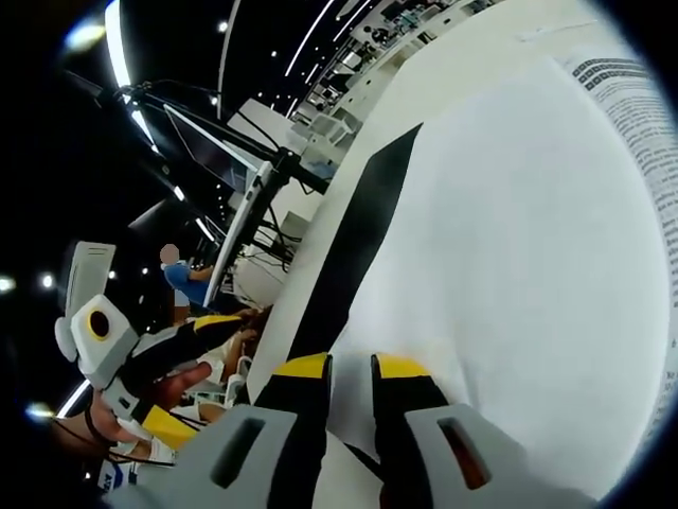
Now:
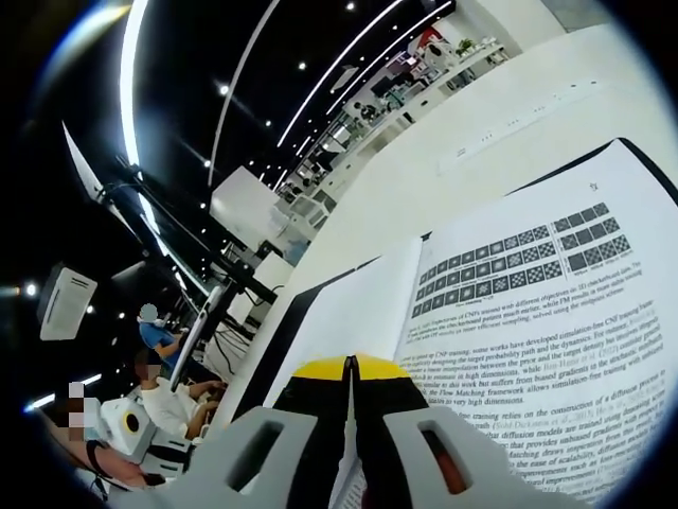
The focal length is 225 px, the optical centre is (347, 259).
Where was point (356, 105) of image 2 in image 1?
[366, 29]
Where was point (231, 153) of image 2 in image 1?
[238, 87]
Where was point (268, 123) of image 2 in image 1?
[274, 53]
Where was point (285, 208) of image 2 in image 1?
[302, 130]
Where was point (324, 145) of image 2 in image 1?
[334, 71]
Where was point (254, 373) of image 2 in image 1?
[330, 248]
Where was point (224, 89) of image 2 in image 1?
[222, 26]
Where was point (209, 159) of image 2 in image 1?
[215, 96]
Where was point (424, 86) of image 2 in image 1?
[440, 8]
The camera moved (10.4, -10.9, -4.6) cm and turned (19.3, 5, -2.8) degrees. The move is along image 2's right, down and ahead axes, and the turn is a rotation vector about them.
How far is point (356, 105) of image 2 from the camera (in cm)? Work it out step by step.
Match in image 1: (366, 29)
Lens distortion: too large to triangulate
Estimated depth: about 466.6 cm
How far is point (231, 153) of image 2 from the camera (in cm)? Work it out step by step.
Match in image 1: (238, 87)
Lens distortion: too large to triangulate
Estimated depth: about 387.4 cm
